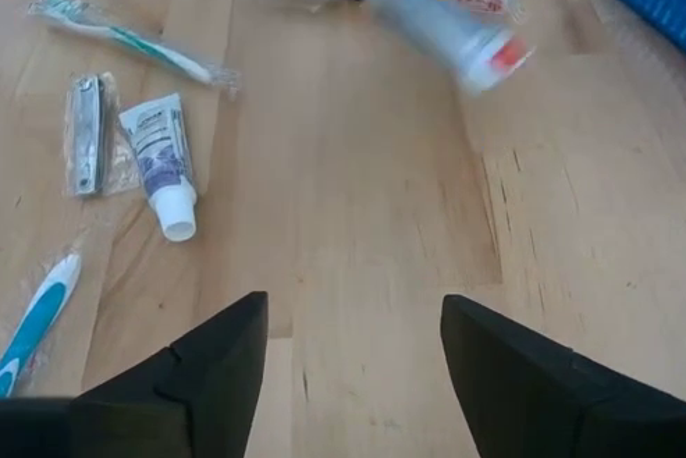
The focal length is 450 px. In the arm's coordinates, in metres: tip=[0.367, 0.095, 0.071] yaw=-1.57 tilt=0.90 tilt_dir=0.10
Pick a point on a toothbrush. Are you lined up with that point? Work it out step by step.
Toothbrush: at (57, 286)
Where the gripper would land, going straight down: (373, 385)
Error right in the picture ≈ -0.143 m
Error up in the picture ≈ 0.044 m
Picture right, in the arm's axes = (cos(yaw), sin(yaw)) = (cos(-1.57), sin(-1.57)) = (0.001, -1.000)
Picture up, in the arm's axes = (-sin(yaw), cos(yaw)) = (1.000, 0.001)
Move = error right × picture right + error up × picture up = -0.143 × (0.001, -1.000) + 0.044 × (1.000, 0.001) = (0.044, 0.143) m
New position = tip + move = (0.367, 0.095) + (0.044, 0.143) = (0.411, 0.238) m
Length of the move = √(0.044² + 0.143²) = 0.150 m
Lined up (within 0.02 m)? 0.150 ≥ 0.02, so no
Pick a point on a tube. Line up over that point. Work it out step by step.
Tube: at (153, 119)
Where the gripper would land, going straight down: (373, 385)
Error right in the picture ≈ -0.112 m
Error up in the picture ≈ 0.139 m
Picture right, in the arm's axes = (cos(yaw), sin(yaw)) = (cos(-1.57), sin(-1.57)) = (0.001, -1.000)
Picture up, in the arm's axes = (-sin(yaw), cos(yaw)) = (1.000, 0.001)
Move = error right × picture right + error up × picture up = -0.112 × (0.001, -1.000) + 0.139 × (1.000, 0.001) = (0.139, 0.112) m
New position = tip + move = (0.367, 0.095) + (0.139, 0.112) = (0.506, 0.207) m
Length of the move = √(0.139² + 0.112²) = 0.179 m
Lined up before the move (within 0.02 m)? 0.179 ≥ 0.02, so no
